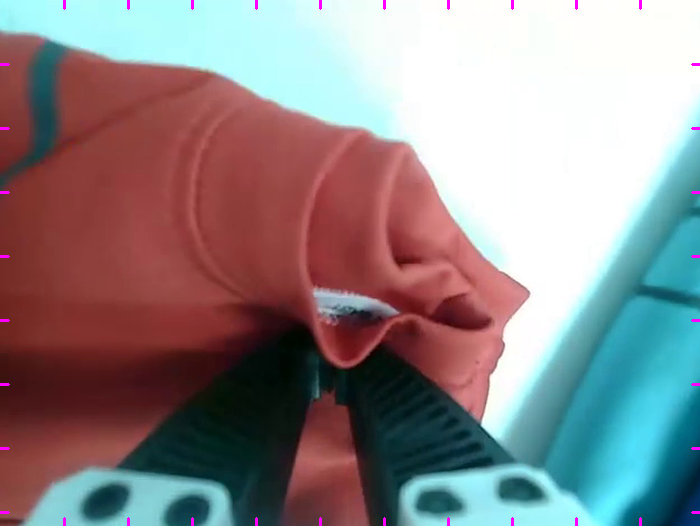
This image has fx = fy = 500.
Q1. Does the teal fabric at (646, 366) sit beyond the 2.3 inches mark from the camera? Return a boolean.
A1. True

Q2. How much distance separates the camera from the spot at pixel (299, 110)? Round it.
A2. 4 inches

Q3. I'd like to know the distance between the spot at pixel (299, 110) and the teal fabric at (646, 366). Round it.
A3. 4 inches

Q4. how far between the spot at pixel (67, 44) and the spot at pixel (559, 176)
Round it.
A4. 4 inches

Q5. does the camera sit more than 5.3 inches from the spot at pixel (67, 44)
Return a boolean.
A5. False

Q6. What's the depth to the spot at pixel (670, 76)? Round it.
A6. 4 inches

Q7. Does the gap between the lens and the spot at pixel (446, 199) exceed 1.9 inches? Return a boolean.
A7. True

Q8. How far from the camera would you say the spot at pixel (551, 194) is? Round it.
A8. 4 inches

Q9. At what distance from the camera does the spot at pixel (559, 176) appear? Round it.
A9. 4 inches

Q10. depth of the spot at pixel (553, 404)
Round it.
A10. 5 inches

